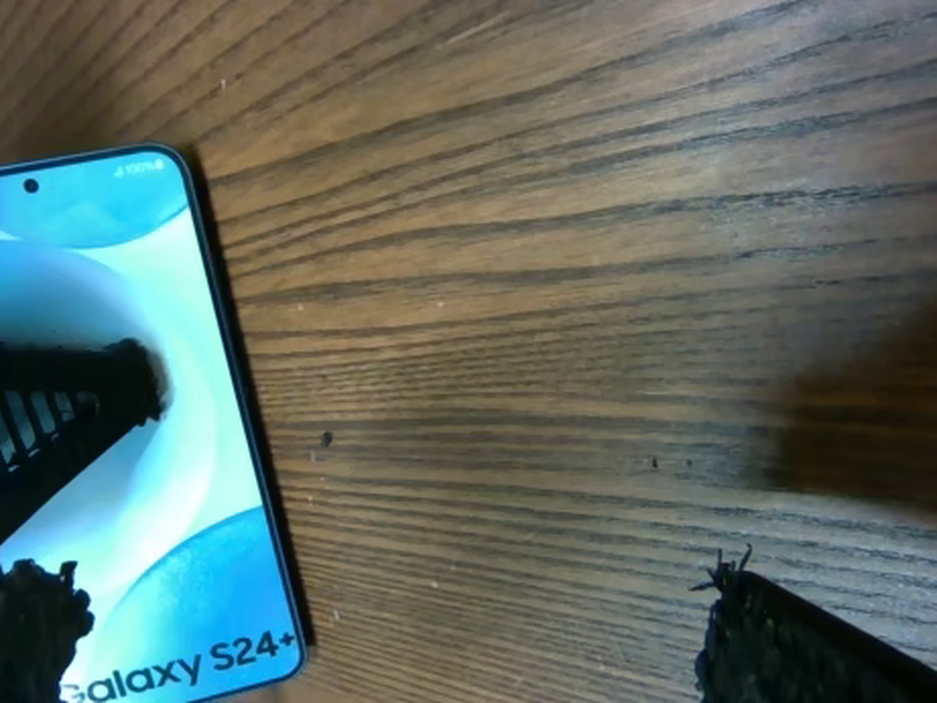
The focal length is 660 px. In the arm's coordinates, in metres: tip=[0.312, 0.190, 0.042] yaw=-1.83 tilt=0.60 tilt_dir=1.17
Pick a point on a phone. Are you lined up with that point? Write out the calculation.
Phone: pixel (49, 252)
Where the gripper would land if lowered straight down: (542, 460)
Offset right in the image ≈ -0.123 m
Offset up in the image ≈ 0.035 m
Image right, in the arm's axes = (cos(yaw), sin(yaw)) = (cos(-1.83), sin(-1.83)) = (-0.256, -0.967)
Image up, in the arm's axes = (-sin(yaw), cos(yaw)) = (0.967, -0.256)
Move = offset right * image right + offset up * image up = -0.123 * (-0.256, -0.967) + 0.035 * (0.967, -0.256) = (0.065, 0.110) m
New position = tip + move = (0.312, 0.190) + (0.065, 0.110) = (0.377, 0.300) m
Length of the move = sqrt(0.065^2 + 0.110^2) = 0.128 m
Lined up (within 0.02 m)? 0.128 >= 0.02, so no
